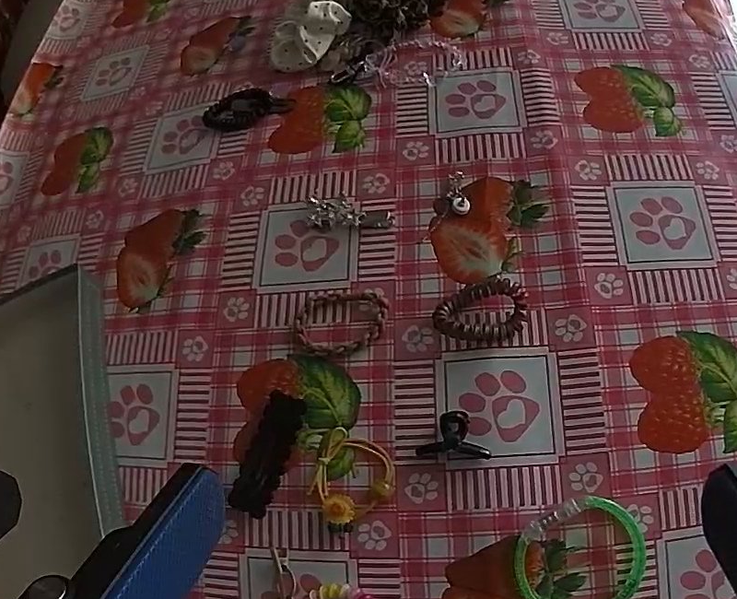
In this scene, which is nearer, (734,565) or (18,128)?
(734,565)

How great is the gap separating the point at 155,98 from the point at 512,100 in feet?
1.117

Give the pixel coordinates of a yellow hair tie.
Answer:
(352,473)

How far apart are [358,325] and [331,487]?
0.345 ft

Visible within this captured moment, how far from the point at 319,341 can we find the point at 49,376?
0.753ft

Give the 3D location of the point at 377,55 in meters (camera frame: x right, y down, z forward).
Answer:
(0.002, -0.209, 0.458)

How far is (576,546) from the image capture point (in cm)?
28.7

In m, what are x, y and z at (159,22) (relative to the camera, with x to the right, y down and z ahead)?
(-0.251, -0.314, 0.569)

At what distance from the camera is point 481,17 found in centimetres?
46.7

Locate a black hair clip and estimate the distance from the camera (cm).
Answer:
(266, 440), 34.3 cm

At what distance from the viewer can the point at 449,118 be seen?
1.392 ft

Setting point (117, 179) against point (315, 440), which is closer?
point (315, 440)

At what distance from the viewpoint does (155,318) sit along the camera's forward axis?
15.90 inches

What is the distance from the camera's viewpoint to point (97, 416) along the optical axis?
359 millimetres

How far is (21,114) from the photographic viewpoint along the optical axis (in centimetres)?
54.6

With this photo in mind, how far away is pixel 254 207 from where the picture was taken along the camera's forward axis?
1.394 ft

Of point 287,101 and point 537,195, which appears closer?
point 537,195

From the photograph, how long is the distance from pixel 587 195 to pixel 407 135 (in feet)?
0.474

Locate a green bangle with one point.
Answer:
(579, 560)

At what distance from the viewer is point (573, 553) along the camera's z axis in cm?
28.6
